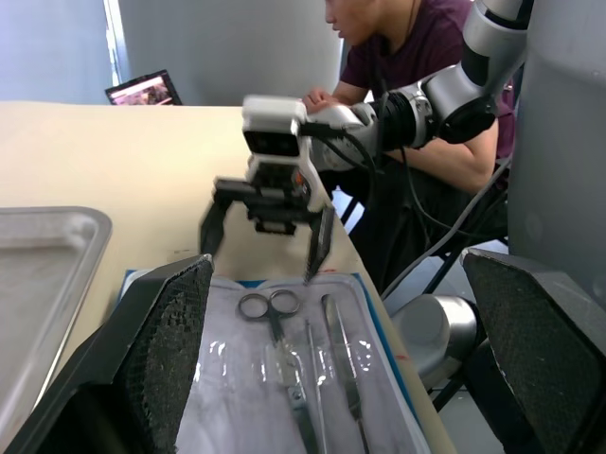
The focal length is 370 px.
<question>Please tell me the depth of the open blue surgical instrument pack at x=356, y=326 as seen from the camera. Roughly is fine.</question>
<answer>26 cm</answer>
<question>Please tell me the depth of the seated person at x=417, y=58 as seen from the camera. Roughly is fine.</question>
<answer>82 cm</answer>
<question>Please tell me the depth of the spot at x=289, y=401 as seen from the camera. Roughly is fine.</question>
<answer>21 cm</answer>
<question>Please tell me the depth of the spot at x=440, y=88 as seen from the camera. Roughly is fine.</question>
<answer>38 cm</answer>
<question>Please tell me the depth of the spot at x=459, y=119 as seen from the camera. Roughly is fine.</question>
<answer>36 cm</answer>
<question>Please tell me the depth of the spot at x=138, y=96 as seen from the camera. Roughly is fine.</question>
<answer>106 cm</answer>
